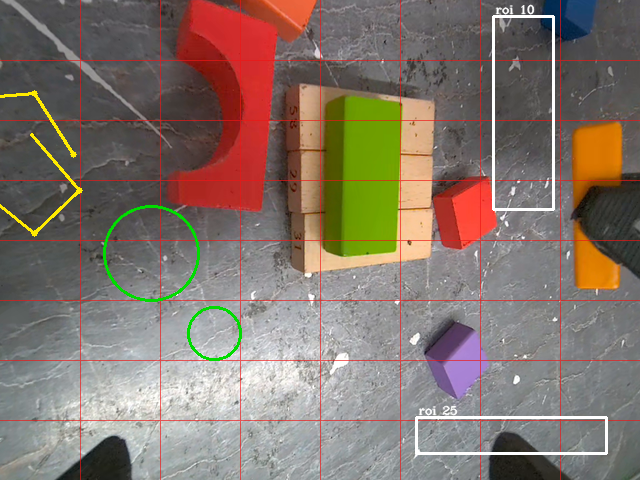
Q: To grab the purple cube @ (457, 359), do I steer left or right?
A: right
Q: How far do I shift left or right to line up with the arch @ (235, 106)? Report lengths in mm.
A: 25 to the left
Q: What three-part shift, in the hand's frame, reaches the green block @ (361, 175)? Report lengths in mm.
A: 22 to the right, then 44 up, then 87 forward
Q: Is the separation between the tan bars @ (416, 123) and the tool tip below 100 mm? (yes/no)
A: no
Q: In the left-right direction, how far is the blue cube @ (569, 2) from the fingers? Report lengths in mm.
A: 158 to the right
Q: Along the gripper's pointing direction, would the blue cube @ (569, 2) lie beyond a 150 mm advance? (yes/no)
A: yes
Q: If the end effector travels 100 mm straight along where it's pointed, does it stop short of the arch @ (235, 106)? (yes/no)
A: no
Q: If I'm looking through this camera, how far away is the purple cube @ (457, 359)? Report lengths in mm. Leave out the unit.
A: 216
